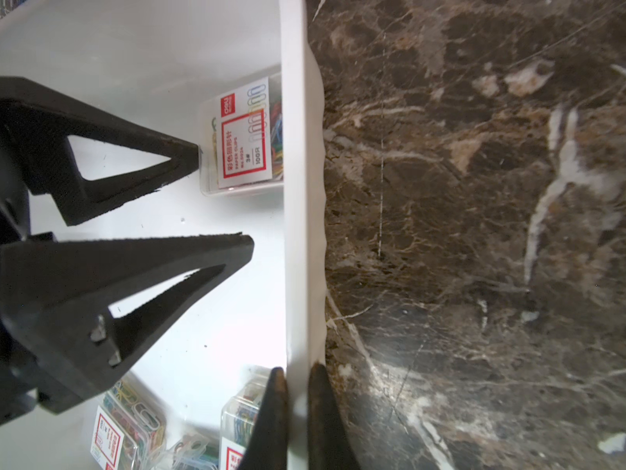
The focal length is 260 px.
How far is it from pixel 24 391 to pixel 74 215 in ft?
0.28

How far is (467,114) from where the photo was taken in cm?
12.9

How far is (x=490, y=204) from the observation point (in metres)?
0.13

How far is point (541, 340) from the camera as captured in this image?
0.12 m

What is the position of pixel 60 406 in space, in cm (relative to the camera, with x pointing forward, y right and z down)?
(9.2, -9.3, 5.9)

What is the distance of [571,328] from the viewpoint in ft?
0.39

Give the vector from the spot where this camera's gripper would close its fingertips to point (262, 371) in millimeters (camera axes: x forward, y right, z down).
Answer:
(74, -28, 32)

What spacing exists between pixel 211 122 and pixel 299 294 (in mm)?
112

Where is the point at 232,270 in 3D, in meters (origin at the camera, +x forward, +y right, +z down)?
(0.120, -0.037, 0.015)

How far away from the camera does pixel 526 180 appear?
12.3 cm

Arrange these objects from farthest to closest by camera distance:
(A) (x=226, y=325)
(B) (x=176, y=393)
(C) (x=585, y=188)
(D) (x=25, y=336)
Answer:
(B) (x=176, y=393) > (A) (x=226, y=325) > (C) (x=585, y=188) > (D) (x=25, y=336)

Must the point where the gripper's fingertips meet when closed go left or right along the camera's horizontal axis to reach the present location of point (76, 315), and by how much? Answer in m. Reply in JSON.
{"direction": "left", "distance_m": 0.059}

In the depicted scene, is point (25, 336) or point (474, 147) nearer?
point (25, 336)

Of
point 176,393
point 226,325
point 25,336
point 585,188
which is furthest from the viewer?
point 176,393

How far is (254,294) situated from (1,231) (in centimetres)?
11.5

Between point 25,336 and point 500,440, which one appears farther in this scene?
point 500,440

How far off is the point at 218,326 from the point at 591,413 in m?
0.19

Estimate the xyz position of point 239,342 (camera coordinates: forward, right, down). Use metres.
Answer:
(0.174, -0.050, 0.067)

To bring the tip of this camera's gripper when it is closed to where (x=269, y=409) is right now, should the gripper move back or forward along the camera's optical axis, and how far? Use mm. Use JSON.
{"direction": "back", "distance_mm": 22}

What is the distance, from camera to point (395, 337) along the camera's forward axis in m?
0.14

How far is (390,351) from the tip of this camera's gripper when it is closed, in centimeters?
7.0

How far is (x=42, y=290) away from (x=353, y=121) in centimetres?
14.3

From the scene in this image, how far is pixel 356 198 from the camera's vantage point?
0.487ft

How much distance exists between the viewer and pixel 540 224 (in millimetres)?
122

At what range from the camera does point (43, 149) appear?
0.11m
